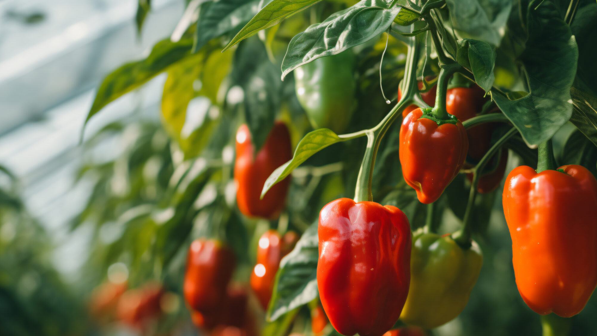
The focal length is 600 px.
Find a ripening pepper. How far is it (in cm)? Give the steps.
Location: (555, 237)
Endpoints: (549, 171), (561, 315)
Span in the image = sqrt((561 - 549)**2 + (315 - 171)**2) = 144 px
Real span ~ 10.5 cm
Depth = focal length * real span / span in the image = 600 * 10.5 / 144 = 43.8 cm
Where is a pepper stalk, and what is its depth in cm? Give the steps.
Location: (386, 123)
Endpoints: (355, 200), (422, 36)
Span in the image = sqrt((422 - 355)**2 + (200 - 36)**2) = 177 px
Real span ~ 14.3 cm
Depth = focal length * real span / span in the image = 600 * 14.3 / 177 = 48.5 cm
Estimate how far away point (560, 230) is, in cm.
43.7
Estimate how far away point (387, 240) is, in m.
0.46
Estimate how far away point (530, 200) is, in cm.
45.1
